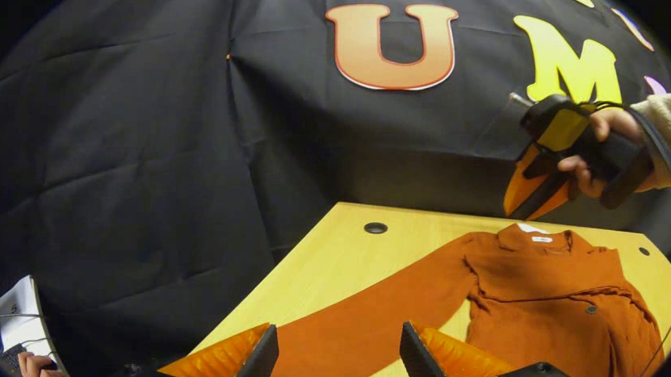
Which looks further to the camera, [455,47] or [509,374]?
[455,47]

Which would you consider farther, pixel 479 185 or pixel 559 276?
pixel 479 185

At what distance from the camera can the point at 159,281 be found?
0.499 metres

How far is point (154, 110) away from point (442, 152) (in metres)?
0.621

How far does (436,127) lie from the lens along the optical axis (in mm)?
495

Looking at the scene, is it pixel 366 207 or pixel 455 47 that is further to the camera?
pixel 366 207

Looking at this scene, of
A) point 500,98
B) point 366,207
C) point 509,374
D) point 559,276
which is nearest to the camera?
point 509,374

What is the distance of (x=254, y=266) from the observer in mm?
646

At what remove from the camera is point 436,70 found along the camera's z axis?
1.515 feet

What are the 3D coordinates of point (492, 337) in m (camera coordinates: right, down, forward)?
(0.179, 0.183, 0.205)

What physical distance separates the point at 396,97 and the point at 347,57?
151 millimetres

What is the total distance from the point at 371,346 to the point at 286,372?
9.6cm

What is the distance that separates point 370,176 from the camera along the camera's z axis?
60.2 cm

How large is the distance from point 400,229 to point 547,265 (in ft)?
1.023

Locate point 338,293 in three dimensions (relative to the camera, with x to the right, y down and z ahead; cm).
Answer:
(0.4, 15.9, 32.0)

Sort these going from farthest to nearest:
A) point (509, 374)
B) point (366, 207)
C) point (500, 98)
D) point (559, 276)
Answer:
point (366, 207) > point (500, 98) > point (559, 276) > point (509, 374)

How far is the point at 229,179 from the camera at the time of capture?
0.588 metres

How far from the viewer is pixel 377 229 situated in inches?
20.30

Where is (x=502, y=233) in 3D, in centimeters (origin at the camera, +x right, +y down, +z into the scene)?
(34.4, 9.3, 44.4)

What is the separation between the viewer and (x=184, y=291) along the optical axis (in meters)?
0.542

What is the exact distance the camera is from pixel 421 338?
0.347ft

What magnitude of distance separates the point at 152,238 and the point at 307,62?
22.69 inches

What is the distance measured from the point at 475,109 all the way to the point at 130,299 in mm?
950
